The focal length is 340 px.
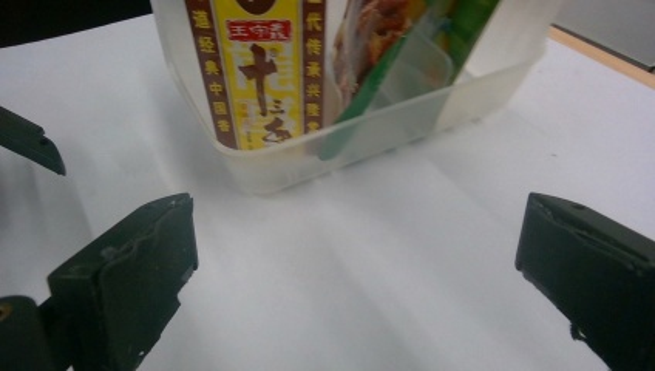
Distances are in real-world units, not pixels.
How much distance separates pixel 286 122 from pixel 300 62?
0.114 feet

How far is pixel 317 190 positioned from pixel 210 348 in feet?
0.345

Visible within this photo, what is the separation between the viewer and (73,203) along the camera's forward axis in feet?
0.688

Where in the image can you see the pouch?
(402, 65)

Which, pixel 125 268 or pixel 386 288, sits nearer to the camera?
pixel 125 268

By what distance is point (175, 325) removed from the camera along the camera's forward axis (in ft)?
0.549

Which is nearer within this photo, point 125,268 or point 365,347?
point 125,268

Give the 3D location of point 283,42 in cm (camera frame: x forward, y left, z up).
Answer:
(14.9, 1.9, 6.3)

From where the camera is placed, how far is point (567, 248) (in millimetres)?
73

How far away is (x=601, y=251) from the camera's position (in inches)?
2.59

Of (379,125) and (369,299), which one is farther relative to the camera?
(379,125)

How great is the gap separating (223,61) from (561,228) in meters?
0.144

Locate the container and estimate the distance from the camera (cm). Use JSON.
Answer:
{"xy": [478, 96], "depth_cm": 22.0}

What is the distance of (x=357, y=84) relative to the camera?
0.173 meters

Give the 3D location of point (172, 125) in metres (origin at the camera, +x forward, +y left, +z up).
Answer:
(0.251, 0.116, 0.044)

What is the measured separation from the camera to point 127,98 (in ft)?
0.893

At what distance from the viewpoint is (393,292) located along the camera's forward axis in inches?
6.95

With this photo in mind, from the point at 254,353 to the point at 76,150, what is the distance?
0.633ft

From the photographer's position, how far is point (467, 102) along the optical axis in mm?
219

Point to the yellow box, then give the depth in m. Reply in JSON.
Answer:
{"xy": [258, 70], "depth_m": 0.158}
